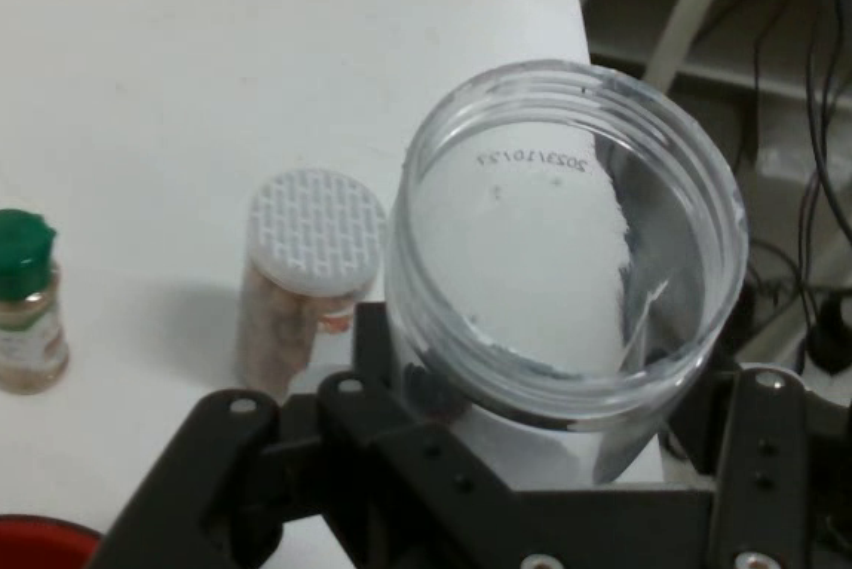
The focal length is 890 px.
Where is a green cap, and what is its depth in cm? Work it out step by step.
Pixel: (9, 242)
Endpoints: (9, 210), (9, 299)
Apparent span = 299 - 210 = 89 px
True span ~ 3.9 cm
Depth = focal length * true span / apparent span = 890 * 3.9 / 89 = 39.0 cm
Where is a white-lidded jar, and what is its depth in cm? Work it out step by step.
Pixel: (315, 220)
Endpoints: (244, 279), (365, 291)
Apparent span = sqrt((365 - 244)**2 + (291 - 279)**2) = 122 px
True span ~ 5.8 cm
Depth = focal length * true span / apparent span = 890 * 5.8 / 122 = 42.3 cm
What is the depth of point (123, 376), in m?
0.467
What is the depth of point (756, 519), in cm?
10.5
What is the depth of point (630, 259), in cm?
18.7
